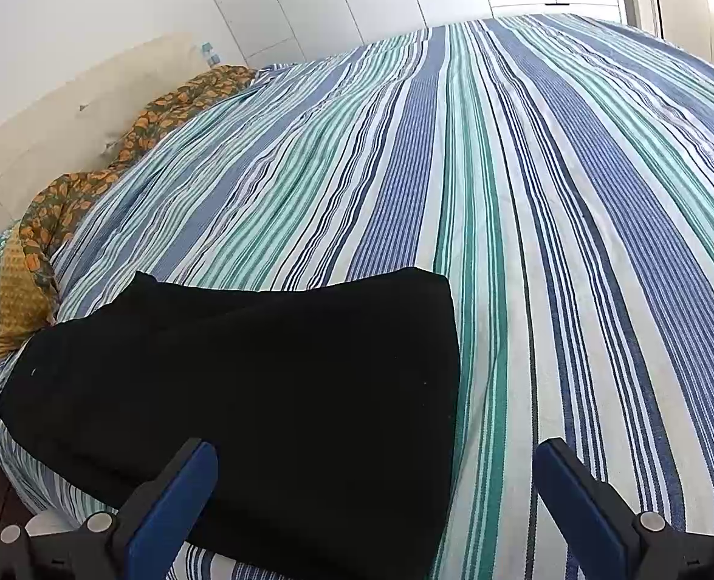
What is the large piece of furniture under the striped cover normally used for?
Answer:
Sleeping and resting
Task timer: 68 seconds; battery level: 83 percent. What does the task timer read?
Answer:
The task timer reads 68 seconds.
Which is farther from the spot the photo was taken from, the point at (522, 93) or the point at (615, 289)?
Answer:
The point at (522, 93).
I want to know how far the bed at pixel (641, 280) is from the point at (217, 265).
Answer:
Approximately 15.2 inches.
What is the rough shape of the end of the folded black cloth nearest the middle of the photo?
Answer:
It is roughly rectangular, with a slightly rounded upper corner.
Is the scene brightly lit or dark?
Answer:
The scene is brightly lit.
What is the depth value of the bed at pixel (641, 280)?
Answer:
Approximately 7.0 inches.
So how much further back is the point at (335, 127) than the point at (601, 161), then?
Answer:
Approximately 11.1 inches.
